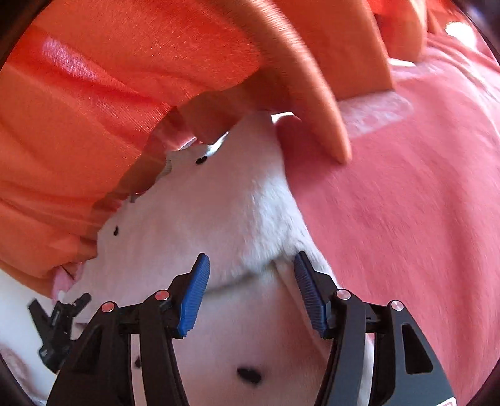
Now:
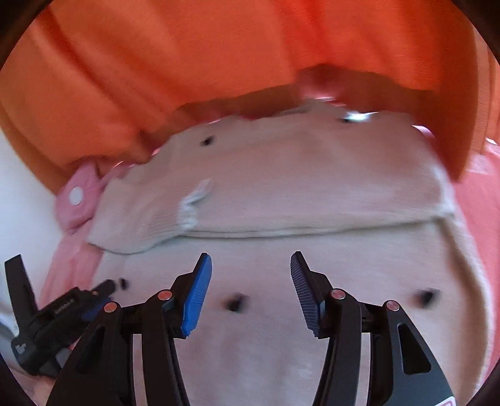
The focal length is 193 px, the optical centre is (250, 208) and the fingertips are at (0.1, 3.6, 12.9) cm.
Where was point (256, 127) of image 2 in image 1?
[135, 209]
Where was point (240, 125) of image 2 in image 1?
[129, 209]
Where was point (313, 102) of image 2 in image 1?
[175, 154]
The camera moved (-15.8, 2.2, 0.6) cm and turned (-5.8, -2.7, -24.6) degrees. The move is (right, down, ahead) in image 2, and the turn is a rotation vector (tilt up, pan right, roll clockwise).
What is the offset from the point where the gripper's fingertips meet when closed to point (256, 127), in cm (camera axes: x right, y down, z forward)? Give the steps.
In image 1: (135, 209)
Lens distortion: too large to triangulate
Depth by eye ≈ 27.5 cm
Right of the camera ≈ 0.9 cm
Down from the camera ≈ -12.4 cm
Offset = (right, down, depth) - fingertips = (0.9, -12.4, 27.5) - (0.1, 3.6, 12.9) = (0.8, -16.0, 14.6) cm
If I closed now, would that point be between the fingertips? no
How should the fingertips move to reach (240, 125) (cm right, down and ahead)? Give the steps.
In image 1: (129, 209)
Lens distortion: too large to triangulate
Depth by eye ≈ 29.4 cm
Right of the camera ≈ -1.5 cm
Down from the camera ≈ -13.6 cm
Offset = (right, down, depth) - fingertips = (-1.5, -13.6, 29.4) - (0.1, 3.6, 12.9) = (-1.6, -17.2, 16.5) cm
If I closed now, would that point be between the fingertips? no
